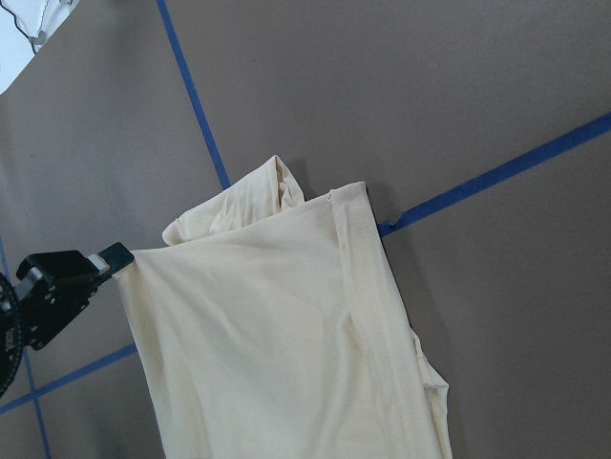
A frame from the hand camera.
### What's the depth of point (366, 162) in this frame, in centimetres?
~33.5 cm.

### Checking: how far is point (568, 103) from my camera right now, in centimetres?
~26.9 cm.

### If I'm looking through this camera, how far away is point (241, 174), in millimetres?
~399 mm.

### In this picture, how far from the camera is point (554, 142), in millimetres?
~273 mm.

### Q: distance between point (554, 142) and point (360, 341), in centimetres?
~18.5 cm.

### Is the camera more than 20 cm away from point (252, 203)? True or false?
True.

